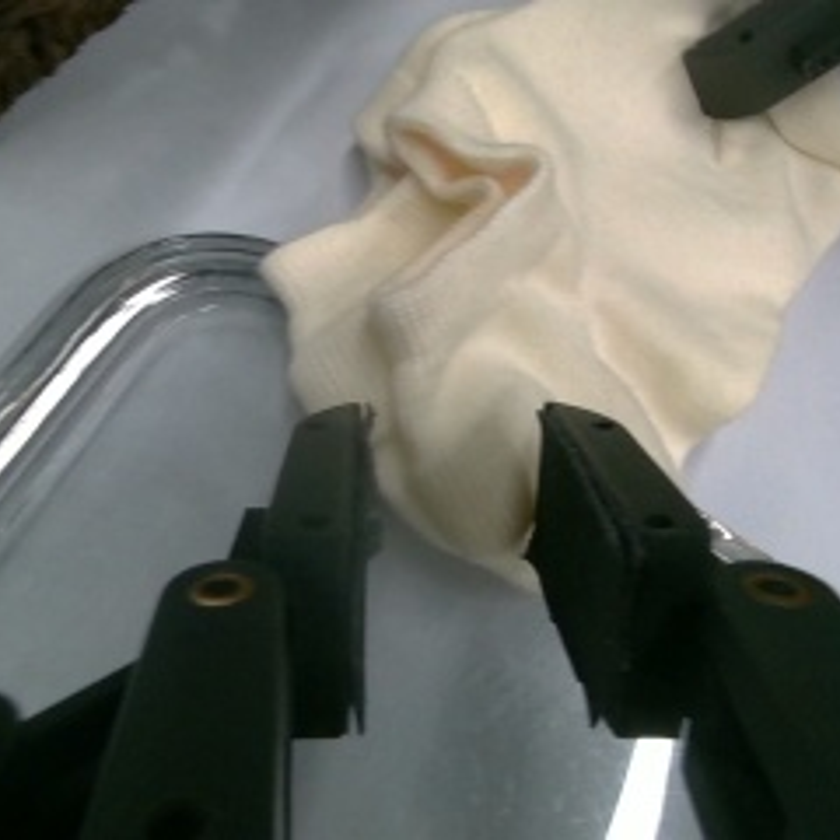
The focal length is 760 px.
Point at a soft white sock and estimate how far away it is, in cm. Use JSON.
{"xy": [575, 250], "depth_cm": 13.0}
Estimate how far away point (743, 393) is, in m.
0.14
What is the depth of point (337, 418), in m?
0.09
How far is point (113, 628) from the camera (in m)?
0.11
